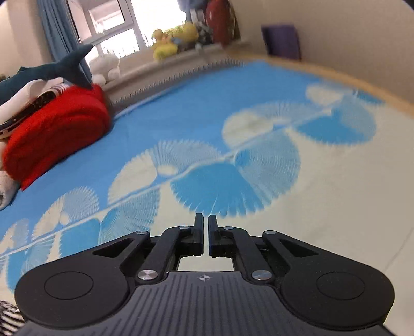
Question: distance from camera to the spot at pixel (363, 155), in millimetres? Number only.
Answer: 288

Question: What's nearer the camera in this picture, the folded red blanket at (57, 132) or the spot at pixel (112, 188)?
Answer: spot at pixel (112, 188)

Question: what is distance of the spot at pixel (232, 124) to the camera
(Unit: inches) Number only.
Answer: 19.2

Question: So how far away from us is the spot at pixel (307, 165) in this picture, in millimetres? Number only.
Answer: 316

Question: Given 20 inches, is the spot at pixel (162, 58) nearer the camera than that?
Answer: no

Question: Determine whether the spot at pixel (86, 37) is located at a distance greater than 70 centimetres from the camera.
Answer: yes

